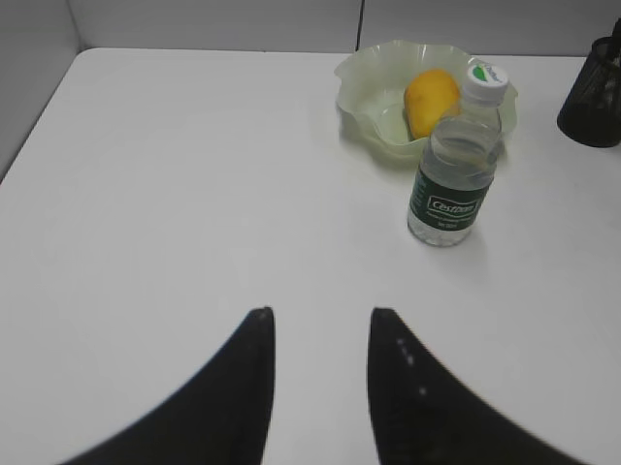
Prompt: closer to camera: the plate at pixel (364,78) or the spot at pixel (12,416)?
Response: spot at pixel (12,416)

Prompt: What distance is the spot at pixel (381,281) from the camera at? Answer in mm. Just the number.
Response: 426

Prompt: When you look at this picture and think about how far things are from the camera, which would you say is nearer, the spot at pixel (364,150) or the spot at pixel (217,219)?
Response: spot at pixel (217,219)

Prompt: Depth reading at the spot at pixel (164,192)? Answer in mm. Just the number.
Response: 491

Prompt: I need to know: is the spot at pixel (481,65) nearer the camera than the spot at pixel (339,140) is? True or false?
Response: true

